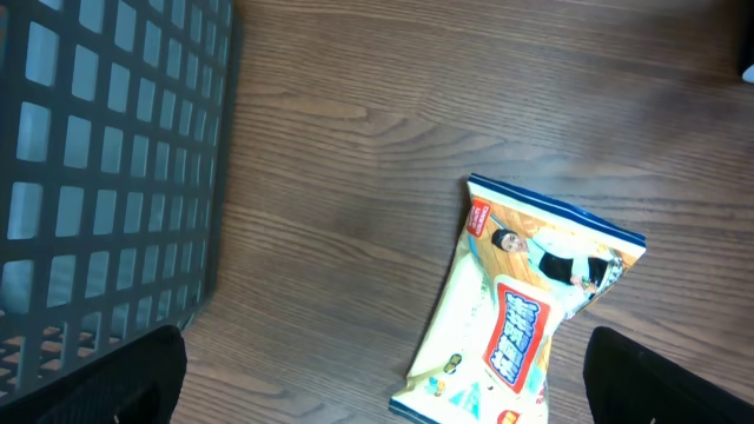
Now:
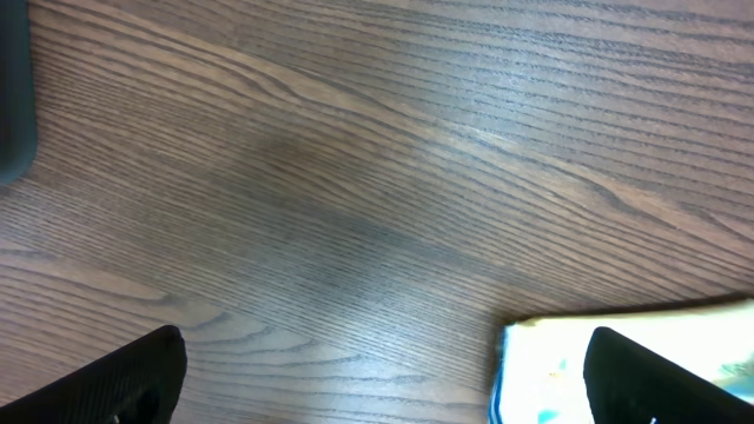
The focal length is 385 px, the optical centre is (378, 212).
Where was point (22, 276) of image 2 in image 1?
[191, 378]
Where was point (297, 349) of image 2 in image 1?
out of view
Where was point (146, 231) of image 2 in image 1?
[273, 345]
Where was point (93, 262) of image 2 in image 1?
[237, 367]
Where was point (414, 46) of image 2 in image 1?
[439, 224]
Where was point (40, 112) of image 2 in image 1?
[219, 272]
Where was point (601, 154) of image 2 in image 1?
hidden
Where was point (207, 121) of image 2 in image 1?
[316, 273]
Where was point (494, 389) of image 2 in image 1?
out of view
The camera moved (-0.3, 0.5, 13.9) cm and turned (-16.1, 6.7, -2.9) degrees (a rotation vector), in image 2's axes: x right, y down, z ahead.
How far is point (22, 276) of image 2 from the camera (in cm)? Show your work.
In image 1: (191, 378)
Lens distortion: small
With the camera's turn undone = (191, 378) rotated by (16.1, -6.7, 2.9) degrees = (143, 257)
Disparity in x = 143 - 22 = 121 px
Pixels from centre = 143 - 378 = -235 px
Depth = (focal length · move right - pixels from centre · move ahead) / disparity = (385 · (-0.3) - (-235) · 13.9) / 121 = (-115.5 - (-3266.5)) / 121 = 3151 / 121 = 26.0 cm
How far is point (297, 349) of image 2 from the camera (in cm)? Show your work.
In image 1: out of view, so can't triangulate
Depth by eye ≈ 26.0 cm
